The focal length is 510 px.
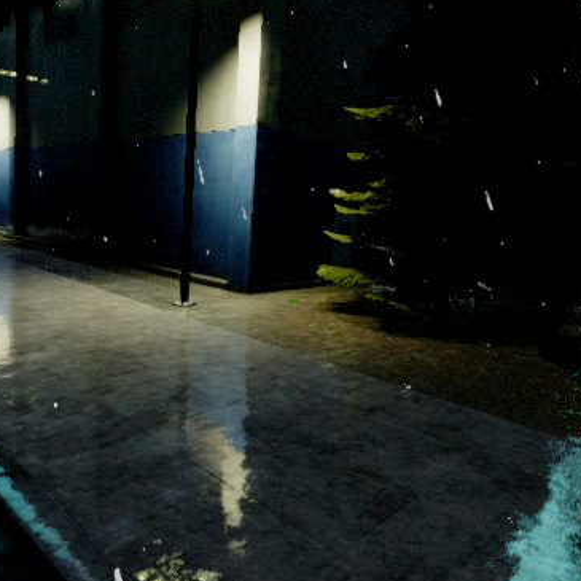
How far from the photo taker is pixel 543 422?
7239 mm

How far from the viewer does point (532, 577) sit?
3.99 m

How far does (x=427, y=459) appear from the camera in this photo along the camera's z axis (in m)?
5.73

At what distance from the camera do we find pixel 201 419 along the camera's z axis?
6.48 m

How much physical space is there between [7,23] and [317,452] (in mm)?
34546

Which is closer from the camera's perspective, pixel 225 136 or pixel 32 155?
pixel 225 136

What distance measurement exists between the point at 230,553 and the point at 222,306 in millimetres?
10220

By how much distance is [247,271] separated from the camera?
52.2 feet

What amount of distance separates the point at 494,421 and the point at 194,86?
10.8 m

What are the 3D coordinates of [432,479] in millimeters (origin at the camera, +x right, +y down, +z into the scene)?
(1450, 1899, 5305)

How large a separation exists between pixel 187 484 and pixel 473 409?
13.6ft

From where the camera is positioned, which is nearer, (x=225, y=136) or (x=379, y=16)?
(x=225, y=136)

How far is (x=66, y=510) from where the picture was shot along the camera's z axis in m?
4.57

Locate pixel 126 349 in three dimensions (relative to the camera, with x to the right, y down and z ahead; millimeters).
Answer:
(-2862, 993, 9187)

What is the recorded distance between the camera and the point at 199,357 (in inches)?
352

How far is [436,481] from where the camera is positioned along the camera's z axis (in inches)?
208

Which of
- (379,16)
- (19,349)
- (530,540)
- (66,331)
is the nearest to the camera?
(530,540)

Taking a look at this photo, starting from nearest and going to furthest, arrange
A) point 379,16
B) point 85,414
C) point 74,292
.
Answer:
point 85,414, point 74,292, point 379,16

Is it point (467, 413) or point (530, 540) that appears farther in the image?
point (467, 413)

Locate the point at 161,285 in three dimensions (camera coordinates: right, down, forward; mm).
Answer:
(-4207, -226, 16964)

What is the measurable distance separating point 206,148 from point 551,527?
15753 mm

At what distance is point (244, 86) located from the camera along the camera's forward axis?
15.3 meters

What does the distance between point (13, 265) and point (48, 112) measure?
12120mm
